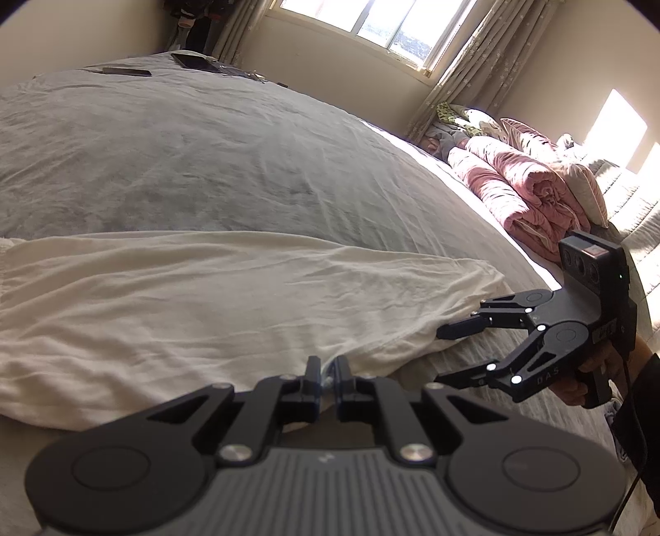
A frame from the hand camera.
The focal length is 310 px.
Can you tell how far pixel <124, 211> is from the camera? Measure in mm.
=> 225
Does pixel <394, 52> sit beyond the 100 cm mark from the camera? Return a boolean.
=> True
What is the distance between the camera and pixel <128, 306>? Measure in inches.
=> 6
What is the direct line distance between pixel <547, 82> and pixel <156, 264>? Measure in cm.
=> 263
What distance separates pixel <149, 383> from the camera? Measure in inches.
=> 5
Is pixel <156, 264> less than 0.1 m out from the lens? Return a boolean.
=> False
